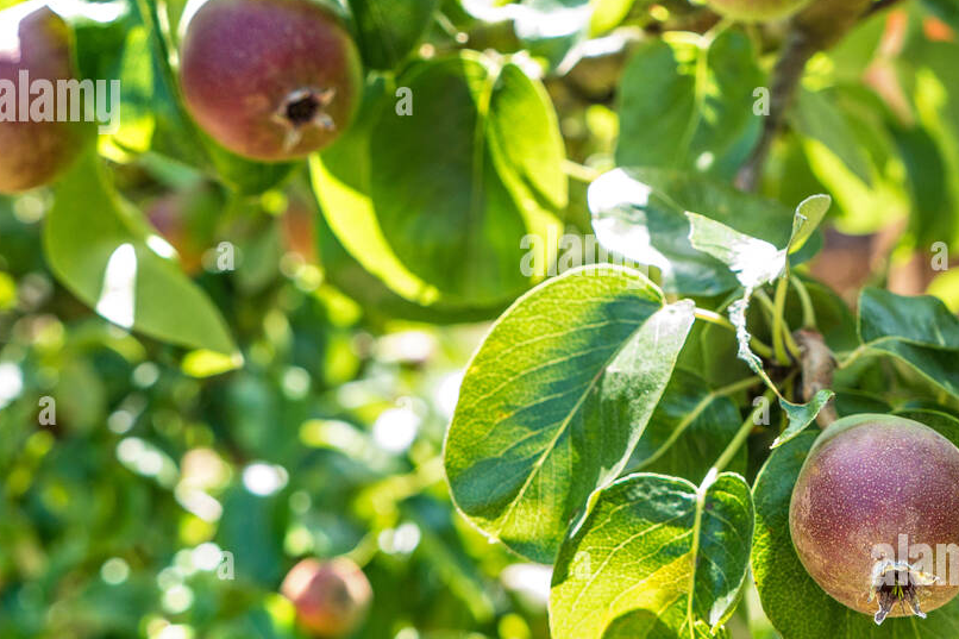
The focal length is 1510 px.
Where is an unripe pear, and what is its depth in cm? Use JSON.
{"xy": [888, 515], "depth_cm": 30.3}
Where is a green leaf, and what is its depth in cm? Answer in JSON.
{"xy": [654, 605], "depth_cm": 33.4}
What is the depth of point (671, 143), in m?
0.475
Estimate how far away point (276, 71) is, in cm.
39.1
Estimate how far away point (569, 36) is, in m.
0.445
